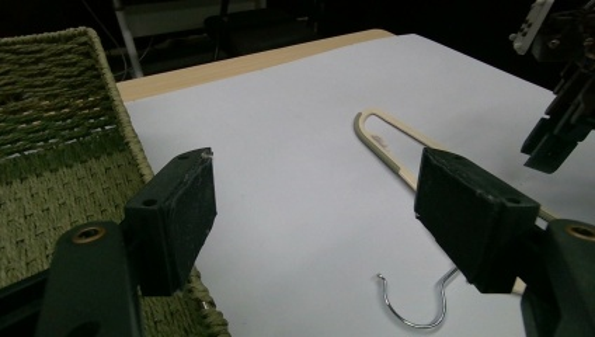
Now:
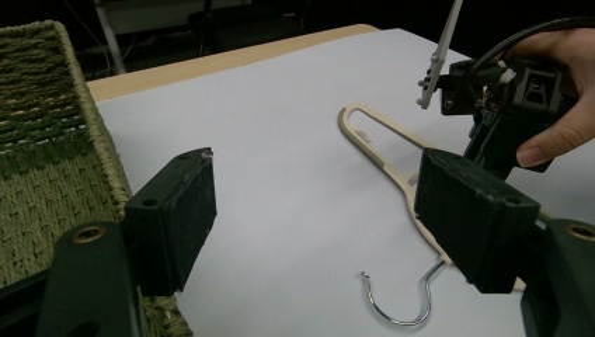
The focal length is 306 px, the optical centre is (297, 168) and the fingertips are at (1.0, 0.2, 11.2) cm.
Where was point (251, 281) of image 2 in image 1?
[268, 279]
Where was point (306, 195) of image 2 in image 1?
[321, 198]
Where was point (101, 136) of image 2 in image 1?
[136, 138]
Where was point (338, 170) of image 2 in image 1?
[353, 174]
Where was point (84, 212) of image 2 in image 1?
[110, 209]
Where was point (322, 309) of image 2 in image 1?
[337, 309]
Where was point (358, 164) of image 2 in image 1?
[373, 169]
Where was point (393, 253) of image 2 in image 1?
[408, 256]
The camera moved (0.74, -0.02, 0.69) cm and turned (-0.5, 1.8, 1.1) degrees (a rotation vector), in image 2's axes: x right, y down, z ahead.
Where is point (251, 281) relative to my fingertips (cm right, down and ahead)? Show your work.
In image 1: (268, 279)
Lens distortion: small
With the camera's turn undone = (268, 279) rotated by (0.5, -1.8, -1.1) degrees = (260, 277)
Shift in x = 260 - 251 = 9 px, too small to triangulate
Estimated depth ~ 23.7 cm
Right of the camera = (x - centre x) * depth / focal length = (251 - 297) * 23.7 / 306 = -3.6 cm
Down from the camera = (y - centre y) * depth / focal length = (281 - 168) * 23.7 / 306 = 8.8 cm
From the fingertips = (right, down, depth) - fingertips = (-3.6, 8.8, 23.7) - (1.0, 0.2, 11.2) = (-4.6, 8.6, 12.5) cm
Is that point where the fingertips would close? no
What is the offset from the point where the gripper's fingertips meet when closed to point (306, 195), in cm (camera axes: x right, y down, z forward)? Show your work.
In image 1: (321, 198)
Lens distortion: small
With the camera's turn undone = (321, 198) rotated by (0.5, -1.8, -1.1) degrees = (312, 195)
Shift in x = 312 - 306 = 6 px, too small to triangulate
Estimated depth ~ 30.4 cm
Right of the camera = (x - centre x) * depth / focal length = (306 - 297) * 30.4 / 306 = 0.9 cm
Down from the camera = (y - centre y) * depth / focal length = (195 - 168) * 30.4 / 306 = 2.7 cm
From the fingertips = (right, down, depth) - fingertips = (0.9, 2.7, 30.4) - (1.0, 0.2, 11.2) = (-0.1, 2.5, 19.2) cm
Is that point where the fingertips would close? no
